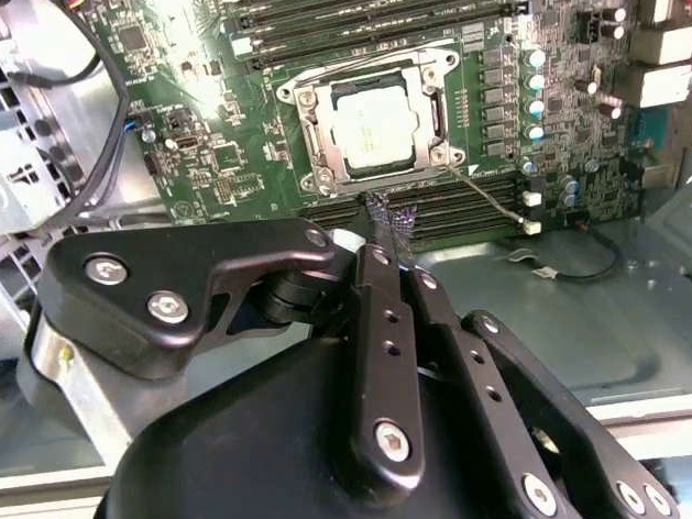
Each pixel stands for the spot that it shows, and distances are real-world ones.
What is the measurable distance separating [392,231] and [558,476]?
0.087 m

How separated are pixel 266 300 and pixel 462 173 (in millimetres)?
199

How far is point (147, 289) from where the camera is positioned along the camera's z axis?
7.3cm

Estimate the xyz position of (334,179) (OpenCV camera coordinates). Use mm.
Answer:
(-7, -49, 268)

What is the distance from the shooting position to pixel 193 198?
28.2cm

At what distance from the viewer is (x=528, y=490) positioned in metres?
0.064

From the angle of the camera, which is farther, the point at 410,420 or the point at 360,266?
the point at 360,266

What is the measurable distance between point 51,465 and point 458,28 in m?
0.291

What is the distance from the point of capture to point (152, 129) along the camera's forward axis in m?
0.259

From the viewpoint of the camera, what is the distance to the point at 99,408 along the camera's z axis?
0.067 meters

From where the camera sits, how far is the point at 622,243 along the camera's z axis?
26.1cm

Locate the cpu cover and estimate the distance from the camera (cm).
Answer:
[434,118], 24.9 cm

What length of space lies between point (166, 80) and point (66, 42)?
0.209 feet

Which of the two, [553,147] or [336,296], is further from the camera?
[553,147]

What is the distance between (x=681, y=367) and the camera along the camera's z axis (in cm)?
18.2

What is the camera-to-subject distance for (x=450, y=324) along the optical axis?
108 mm

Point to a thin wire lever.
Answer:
[479,191]

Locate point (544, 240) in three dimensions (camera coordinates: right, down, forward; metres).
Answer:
(0.131, -0.013, 0.287)

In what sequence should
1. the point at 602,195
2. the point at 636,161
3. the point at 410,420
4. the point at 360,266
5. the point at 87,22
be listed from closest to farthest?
the point at 410,420
the point at 360,266
the point at 87,22
the point at 636,161
the point at 602,195
